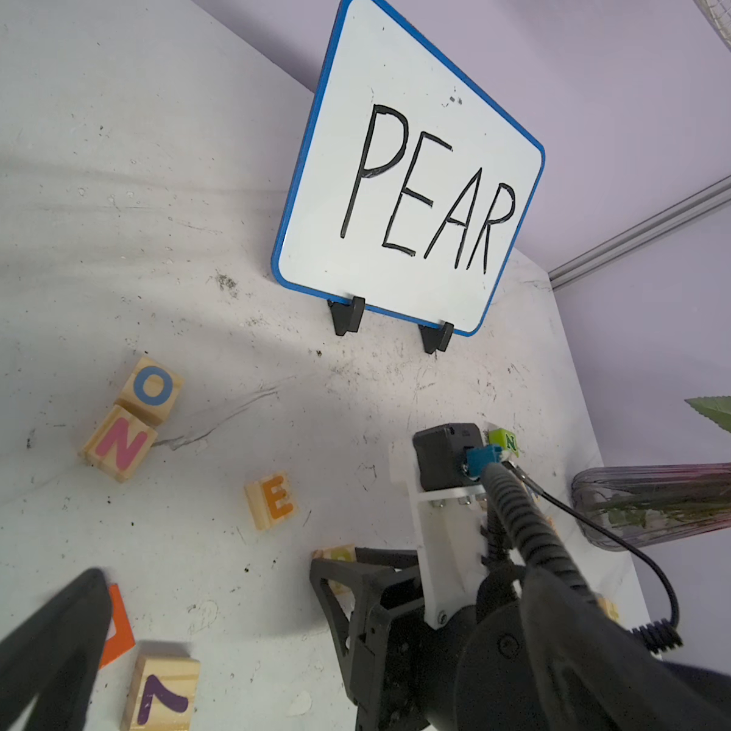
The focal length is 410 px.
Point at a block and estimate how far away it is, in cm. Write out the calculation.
Position in the image: (162, 694)
Edges: (129, 690), (194, 700)
Size in the image = √((194 − 129)² + (700 − 690)²) = 66 px
Actual size ≈ 3.3 cm
Distance from the camera = focal length × actual size ÷ size in the image = 410 × 3.3 ÷ 66 = 20.5 cm
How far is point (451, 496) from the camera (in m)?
0.207
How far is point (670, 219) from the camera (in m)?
0.730
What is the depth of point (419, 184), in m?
0.384
